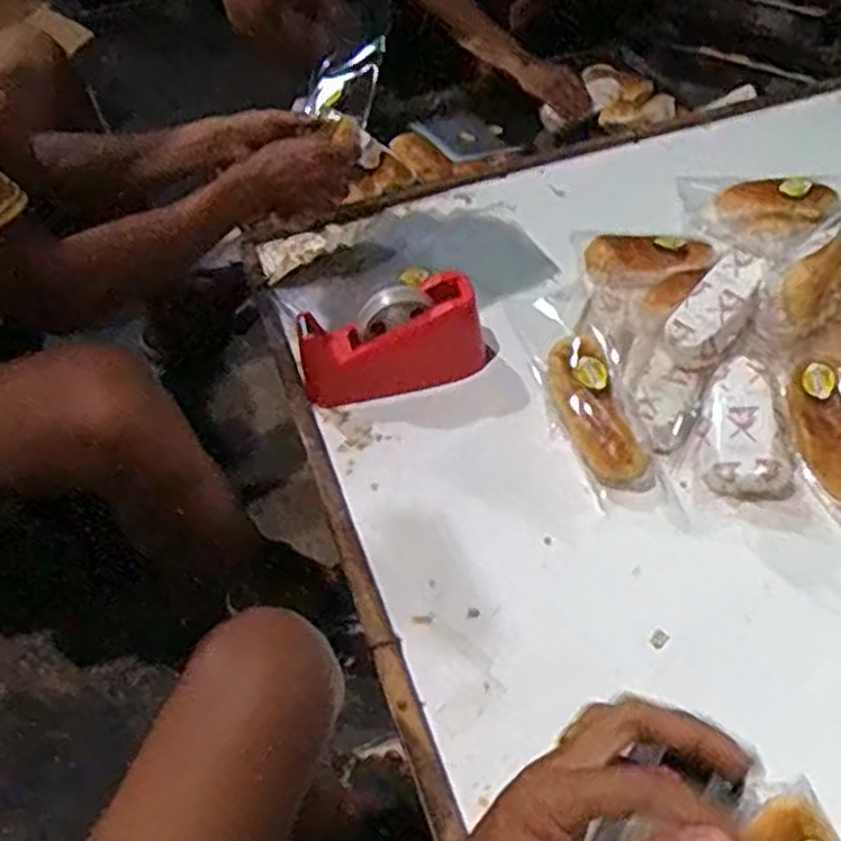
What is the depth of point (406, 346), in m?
0.869
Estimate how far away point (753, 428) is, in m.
0.772
